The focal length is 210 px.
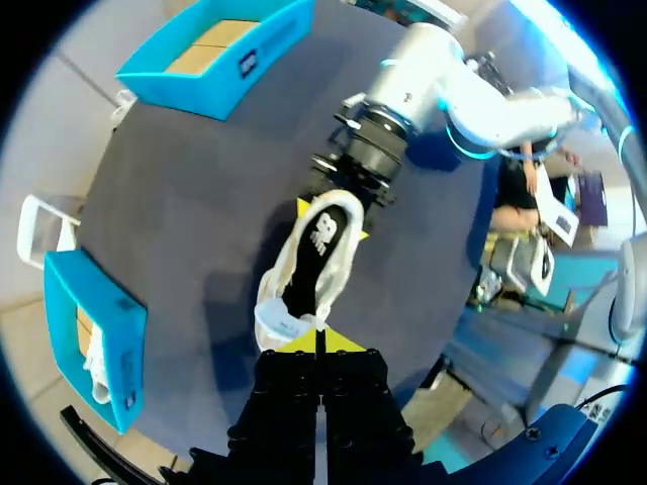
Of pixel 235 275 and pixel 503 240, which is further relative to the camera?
pixel 503 240

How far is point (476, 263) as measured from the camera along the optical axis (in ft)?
1.359

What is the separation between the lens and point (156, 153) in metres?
0.312

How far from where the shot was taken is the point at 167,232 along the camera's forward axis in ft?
1.062

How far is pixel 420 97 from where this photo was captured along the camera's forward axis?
20.1 centimetres

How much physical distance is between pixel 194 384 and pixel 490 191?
0.853 meters

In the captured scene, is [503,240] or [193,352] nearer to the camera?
[193,352]

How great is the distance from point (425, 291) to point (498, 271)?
1.392 meters

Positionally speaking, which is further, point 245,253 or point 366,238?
point 366,238

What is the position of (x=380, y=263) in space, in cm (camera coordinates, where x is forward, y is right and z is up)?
(38.0, 10.7, -3.0)

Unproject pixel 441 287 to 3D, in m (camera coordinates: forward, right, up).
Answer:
(0.401, 0.255, -0.087)

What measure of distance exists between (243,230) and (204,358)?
0.268 m

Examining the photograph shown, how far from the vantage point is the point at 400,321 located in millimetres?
390

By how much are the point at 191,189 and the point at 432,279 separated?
50.0cm

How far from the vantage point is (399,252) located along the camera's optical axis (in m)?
0.384

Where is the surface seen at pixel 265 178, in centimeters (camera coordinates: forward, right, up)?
(34.8, -9.8, 11.9)

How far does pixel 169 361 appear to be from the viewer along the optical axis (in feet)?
1.066

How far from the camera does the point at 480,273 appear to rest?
917 mm

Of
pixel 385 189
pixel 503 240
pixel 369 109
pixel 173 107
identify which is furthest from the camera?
pixel 503 240

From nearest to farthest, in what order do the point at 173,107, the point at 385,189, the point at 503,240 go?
1. the point at 385,189
2. the point at 173,107
3. the point at 503,240

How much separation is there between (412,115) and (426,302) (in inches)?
13.77

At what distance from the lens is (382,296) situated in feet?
1.253

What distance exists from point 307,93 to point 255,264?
0.352 metres
